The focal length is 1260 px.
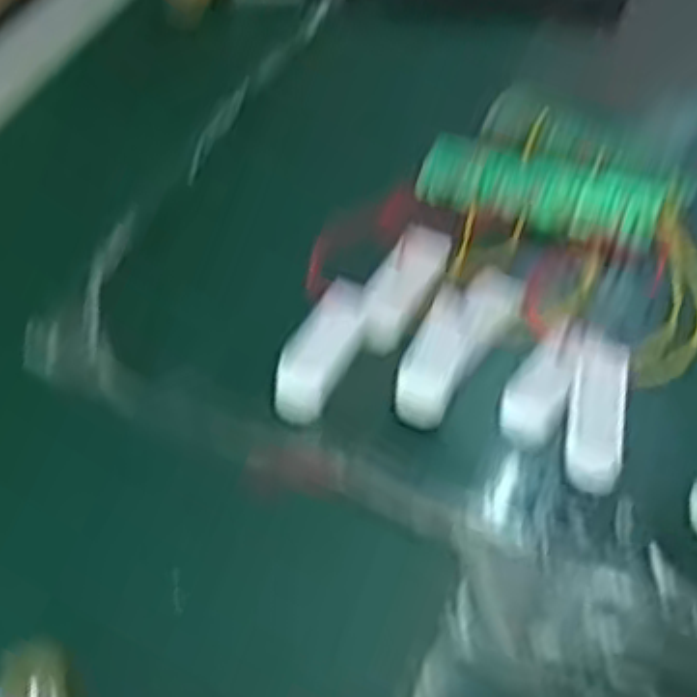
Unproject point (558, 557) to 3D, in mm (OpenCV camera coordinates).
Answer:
(73, 74, 460)

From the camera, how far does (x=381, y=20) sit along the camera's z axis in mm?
709

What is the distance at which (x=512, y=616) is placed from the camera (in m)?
0.441

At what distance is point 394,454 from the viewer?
48.5cm

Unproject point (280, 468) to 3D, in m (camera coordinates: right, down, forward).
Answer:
(-0.026, 0.045, 0.479)

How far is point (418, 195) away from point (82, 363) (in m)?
0.181

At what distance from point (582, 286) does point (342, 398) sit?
0.115 m

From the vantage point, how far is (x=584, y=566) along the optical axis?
1.504ft

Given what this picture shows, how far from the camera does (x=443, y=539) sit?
0.466 metres

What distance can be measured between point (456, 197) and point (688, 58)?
594 millimetres

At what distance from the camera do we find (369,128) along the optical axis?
77.9 centimetres

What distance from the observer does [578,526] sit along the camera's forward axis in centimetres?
47.1

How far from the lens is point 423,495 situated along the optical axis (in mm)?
471

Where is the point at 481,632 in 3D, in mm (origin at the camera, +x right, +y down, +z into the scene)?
(44, 96, 434)

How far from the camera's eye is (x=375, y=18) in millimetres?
709
